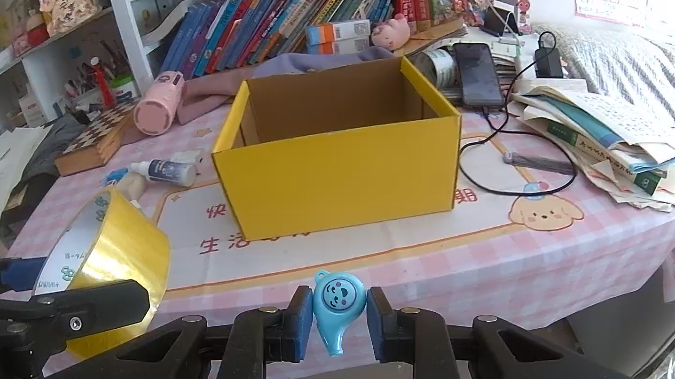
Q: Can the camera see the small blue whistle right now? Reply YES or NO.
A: YES
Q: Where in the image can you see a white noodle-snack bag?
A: There isn't a white noodle-snack bag in this view.
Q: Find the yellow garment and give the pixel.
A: I can't tell, because I don't see any yellow garment.
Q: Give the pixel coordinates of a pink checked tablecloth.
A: (443, 255)
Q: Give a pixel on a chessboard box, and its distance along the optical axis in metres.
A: (98, 138), 0.609 metres
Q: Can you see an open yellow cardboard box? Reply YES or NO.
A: YES
